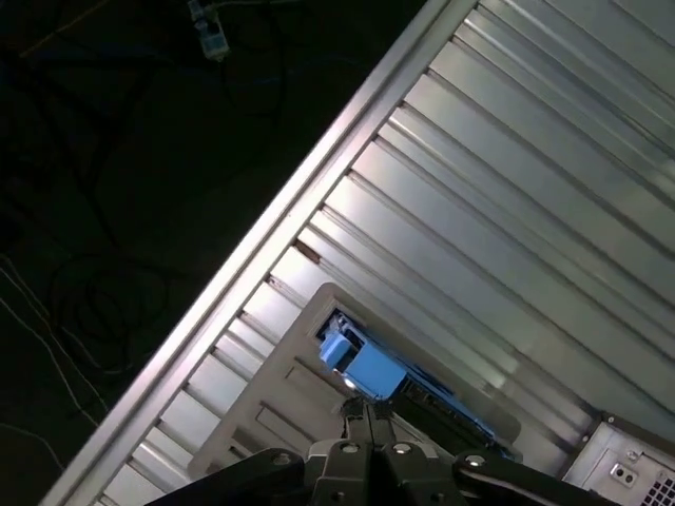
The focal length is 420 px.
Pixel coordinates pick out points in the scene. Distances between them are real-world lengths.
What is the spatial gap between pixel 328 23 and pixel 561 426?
122.2cm

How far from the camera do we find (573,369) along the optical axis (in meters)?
0.37

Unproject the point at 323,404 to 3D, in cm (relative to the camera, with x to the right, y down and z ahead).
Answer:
(-1.2, 12.3, 35.1)

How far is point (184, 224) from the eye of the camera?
1.20m

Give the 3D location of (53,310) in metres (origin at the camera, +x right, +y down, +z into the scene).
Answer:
(-0.820, 0.151, 1.191)

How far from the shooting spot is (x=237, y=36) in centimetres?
121.0

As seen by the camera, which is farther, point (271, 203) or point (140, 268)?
point (140, 268)

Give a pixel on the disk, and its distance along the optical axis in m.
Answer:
[364,365], 0.211 m

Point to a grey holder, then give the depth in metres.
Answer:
(276,391), 0.356 metres

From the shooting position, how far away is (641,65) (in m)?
0.39

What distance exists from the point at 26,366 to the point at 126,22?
1.03m

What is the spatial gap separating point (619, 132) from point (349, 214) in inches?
10.37

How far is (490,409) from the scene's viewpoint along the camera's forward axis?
364mm

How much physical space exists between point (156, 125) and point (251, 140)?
0.905 ft

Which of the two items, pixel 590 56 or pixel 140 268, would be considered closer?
pixel 590 56

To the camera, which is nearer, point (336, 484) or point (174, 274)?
point (336, 484)

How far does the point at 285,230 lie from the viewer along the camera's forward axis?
373 millimetres

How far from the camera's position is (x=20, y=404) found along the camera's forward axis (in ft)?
3.92

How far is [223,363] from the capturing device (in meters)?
0.37
